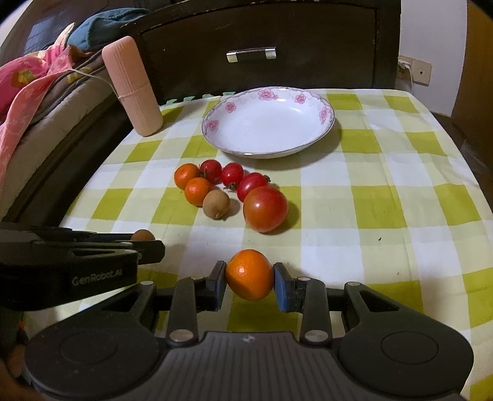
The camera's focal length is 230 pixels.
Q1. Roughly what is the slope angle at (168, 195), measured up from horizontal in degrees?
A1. 0°

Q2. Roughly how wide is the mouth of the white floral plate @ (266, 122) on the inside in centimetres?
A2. 17.3 centimeters

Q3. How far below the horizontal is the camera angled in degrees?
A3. 49°

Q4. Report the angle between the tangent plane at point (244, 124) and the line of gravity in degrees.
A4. 84°

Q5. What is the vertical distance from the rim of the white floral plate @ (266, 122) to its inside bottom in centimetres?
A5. 2.7 centimeters

